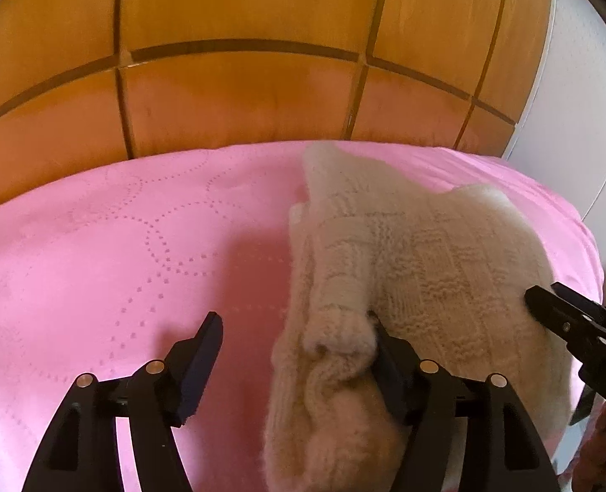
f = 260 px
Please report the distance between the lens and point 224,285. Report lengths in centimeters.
17.2

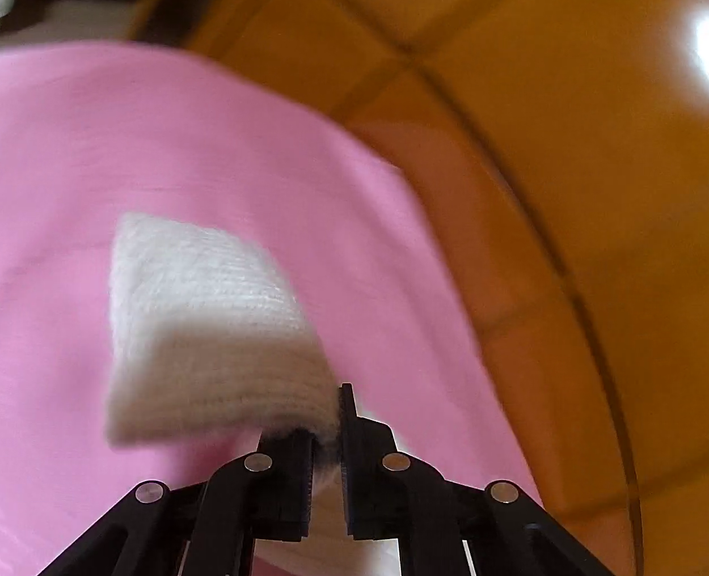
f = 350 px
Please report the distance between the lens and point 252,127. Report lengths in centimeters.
29.4

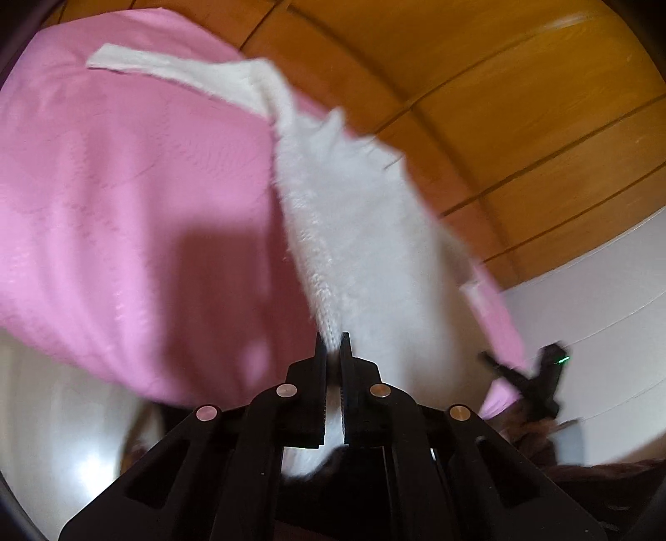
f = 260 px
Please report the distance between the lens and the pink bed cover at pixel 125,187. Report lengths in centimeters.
15.7

